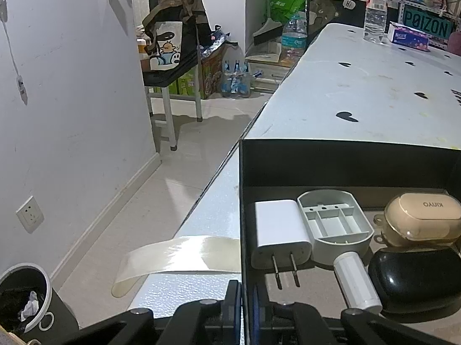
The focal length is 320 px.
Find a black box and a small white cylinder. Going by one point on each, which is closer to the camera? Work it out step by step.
Black box: pixel (375, 169), depth ≈ 23.9 cm
Small white cylinder: pixel (356, 280), depth ≈ 18.9 cm
Depths: 18.9 < 23.9
Closer: small white cylinder
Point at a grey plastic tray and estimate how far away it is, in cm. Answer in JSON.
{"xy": [335, 222], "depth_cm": 23.4}
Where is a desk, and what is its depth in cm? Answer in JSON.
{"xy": [396, 98], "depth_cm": 45.6}
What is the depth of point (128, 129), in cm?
121.3
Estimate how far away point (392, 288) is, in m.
0.180
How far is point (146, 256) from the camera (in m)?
0.225
